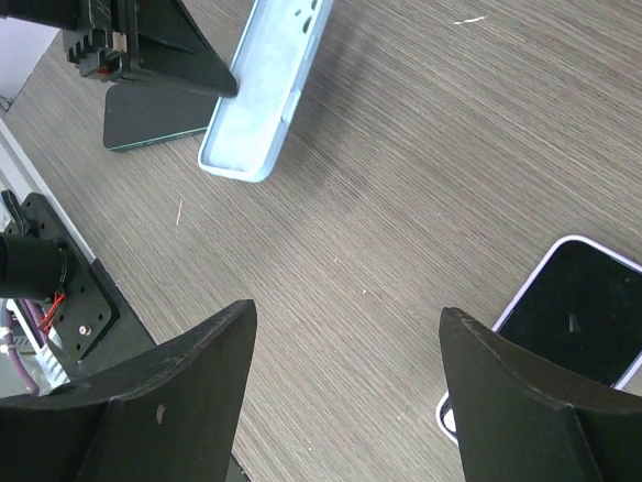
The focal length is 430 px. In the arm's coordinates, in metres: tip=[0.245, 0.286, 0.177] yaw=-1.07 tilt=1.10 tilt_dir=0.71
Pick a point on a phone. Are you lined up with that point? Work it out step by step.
Phone: at (591, 313)
Going straight down, the gripper lands at: (438, 328)
Offset right in the image ≈ 0.092 m
Offset up in the image ≈ 0.008 m
Image right, in the arm's axes = (cos(yaw), sin(yaw)) = (cos(-1.07), sin(-1.07)) = (0.480, -0.877)
Image up, in the arm's axes = (-sin(yaw), cos(yaw)) = (0.877, 0.480)
Move = offset right * image right + offset up * image up = 0.092 * (0.480, -0.877) + 0.008 * (0.877, 0.480) = (0.051, -0.077) m
Goal = tip + move = (0.245, 0.286) + (0.051, -0.077) = (0.296, 0.209) m
Distance to move = sqrt(0.051^2 + (-0.077)^2) = 0.092 m
Lined up (within 0.02 m)? 0.092 >= 0.02, so no
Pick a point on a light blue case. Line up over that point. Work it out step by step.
Light blue case: at (277, 48)
Going straight down, the gripper lands at: (438, 328)
Offset right in the image ≈ -0.097 m
Offset up in the image ≈ 0.197 m
Image right, in the arm's axes = (cos(yaw), sin(yaw)) = (cos(-1.07), sin(-1.07)) = (0.480, -0.877)
Image up, in the arm's axes = (-sin(yaw), cos(yaw)) = (0.877, 0.480)
Move = offset right * image right + offset up * image up = -0.097 * (0.480, -0.877) + 0.197 * (0.877, 0.480) = (0.126, 0.180) m
Goal = tip + move = (0.245, 0.286) + (0.126, 0.180) = (0.371, 0.466) m
Distance to move = sqrt(0.126^2 + 0.180^2) = 0.220 m
Lined up before the move (within 0.02 m)? 0.220 >= 0.02, so no
